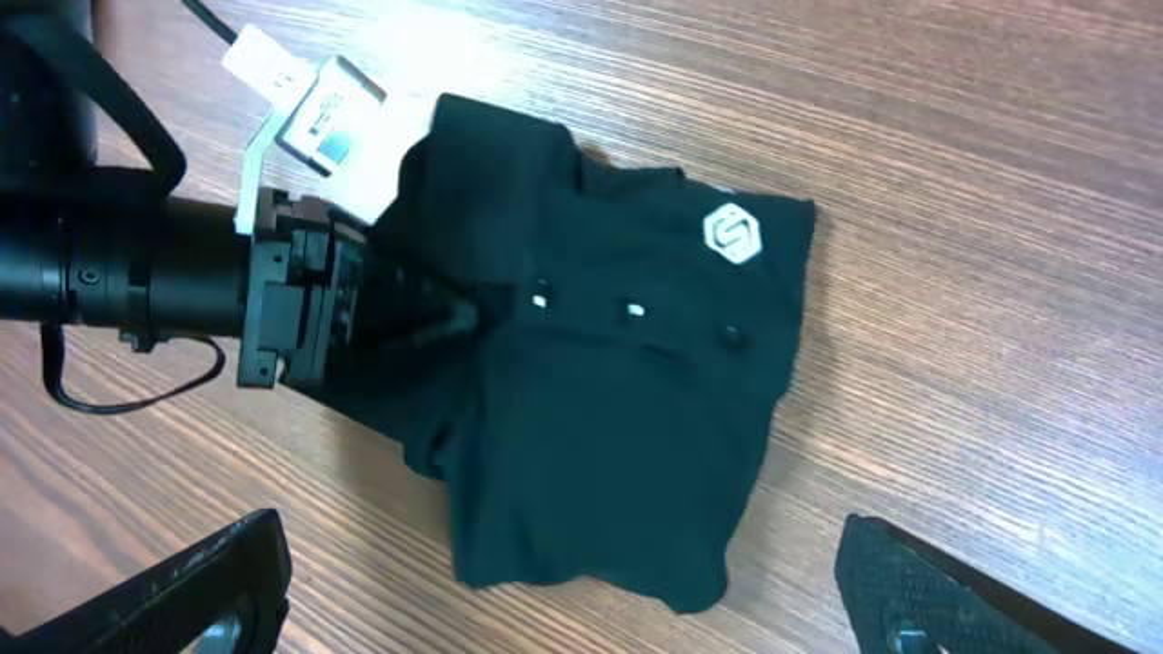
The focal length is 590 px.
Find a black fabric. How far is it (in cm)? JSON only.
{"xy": [584, 416], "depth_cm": 29.3}
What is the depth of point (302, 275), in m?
0.229
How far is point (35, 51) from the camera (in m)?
0.171
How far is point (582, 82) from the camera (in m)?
0.300
